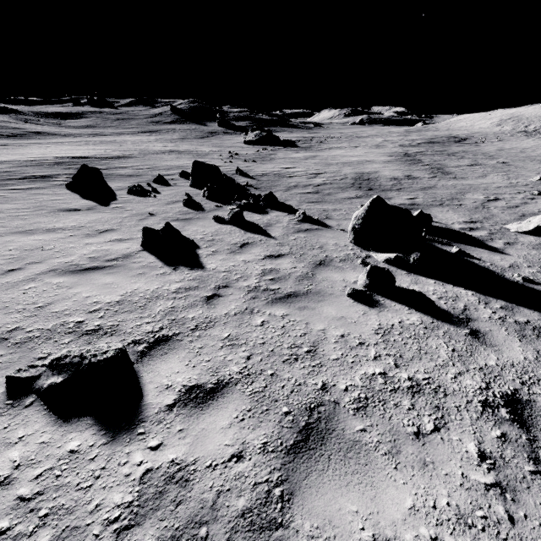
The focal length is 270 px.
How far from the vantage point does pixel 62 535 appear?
1737 millimetres

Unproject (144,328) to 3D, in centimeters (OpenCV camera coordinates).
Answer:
(-175, 81, 378)

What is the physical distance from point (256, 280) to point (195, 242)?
2737 mm

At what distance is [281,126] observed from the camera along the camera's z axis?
7956 cm

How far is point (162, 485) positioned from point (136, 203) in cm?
1093

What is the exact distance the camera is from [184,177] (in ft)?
55.4

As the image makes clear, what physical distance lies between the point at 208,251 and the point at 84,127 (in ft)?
257

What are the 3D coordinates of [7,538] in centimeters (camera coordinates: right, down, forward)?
(-167, 169, 171)

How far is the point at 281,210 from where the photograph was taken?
10516mm

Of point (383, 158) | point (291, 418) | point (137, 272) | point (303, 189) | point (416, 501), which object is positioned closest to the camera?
point (416, 501)

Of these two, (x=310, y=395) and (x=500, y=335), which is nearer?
(x=310, y=395)

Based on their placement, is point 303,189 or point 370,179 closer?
point 303,189

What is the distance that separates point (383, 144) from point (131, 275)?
4501cm

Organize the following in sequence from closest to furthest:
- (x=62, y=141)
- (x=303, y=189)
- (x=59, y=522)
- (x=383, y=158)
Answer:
(x=59, y=522) → (x=303, y=189) → (x=383, y=158) → (x=62, y=141)

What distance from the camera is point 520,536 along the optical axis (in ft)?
6.09

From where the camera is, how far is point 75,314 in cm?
402

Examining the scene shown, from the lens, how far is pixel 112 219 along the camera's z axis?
8.85 meters

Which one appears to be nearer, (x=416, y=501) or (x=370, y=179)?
(x=416, y=501)

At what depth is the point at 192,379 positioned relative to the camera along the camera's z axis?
2.99 meters

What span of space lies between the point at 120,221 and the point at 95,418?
24.9ft

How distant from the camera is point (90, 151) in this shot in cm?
2761

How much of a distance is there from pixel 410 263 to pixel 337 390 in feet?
13.8

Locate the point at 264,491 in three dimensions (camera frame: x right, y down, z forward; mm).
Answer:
(-47, 1652, 2021)
